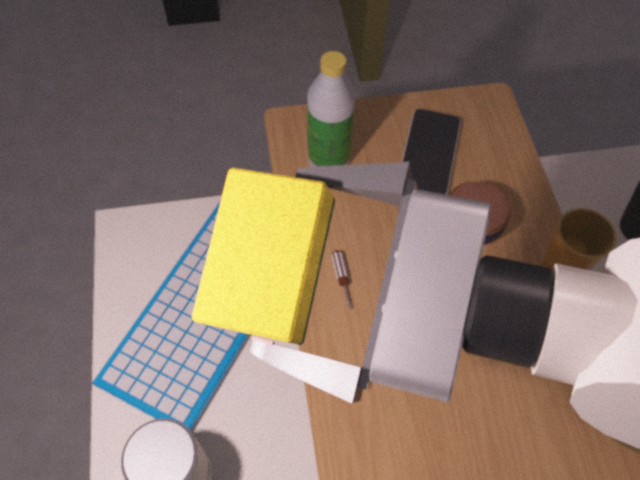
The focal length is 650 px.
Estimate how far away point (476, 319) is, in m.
0.371
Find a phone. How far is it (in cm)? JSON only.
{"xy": [432, 149], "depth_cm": 93.6}
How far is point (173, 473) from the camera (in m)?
0.613
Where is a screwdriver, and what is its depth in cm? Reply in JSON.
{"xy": [341, 272], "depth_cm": 82.8}
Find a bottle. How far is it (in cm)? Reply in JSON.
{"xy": [330, 113], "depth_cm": 80.7}
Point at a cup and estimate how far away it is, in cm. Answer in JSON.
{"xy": [582, 238], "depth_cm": 81.3}
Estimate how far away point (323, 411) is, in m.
0.752
